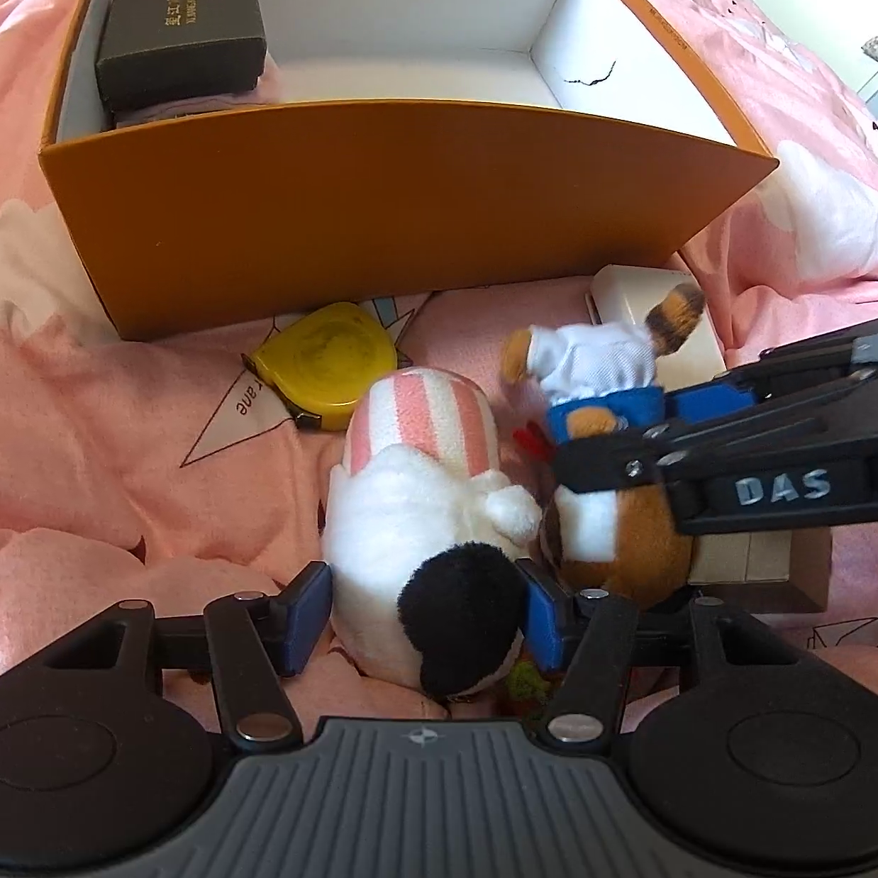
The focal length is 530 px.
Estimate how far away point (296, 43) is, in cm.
26.5
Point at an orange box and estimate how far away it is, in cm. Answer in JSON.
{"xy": [461, 128], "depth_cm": 13.6}
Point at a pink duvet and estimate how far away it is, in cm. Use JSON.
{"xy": [43, 470], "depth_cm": 13.3}
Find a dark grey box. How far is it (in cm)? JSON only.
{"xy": [193, 38], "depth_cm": 15.5}
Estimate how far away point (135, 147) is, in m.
0.104
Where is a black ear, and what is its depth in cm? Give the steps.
Location: (461, 608)
Endpoints: (406, 636), (524, 598)
Size in the image = √((524 − 406)² + (636 − 598)²) = 124 px
Actual size ≈ 3.0 cm
Distance from the camera = focal length × actual size ÷ size in the image = 530 × 3.0 ÷ 124 = 12.8 cm
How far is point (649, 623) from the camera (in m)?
0.090
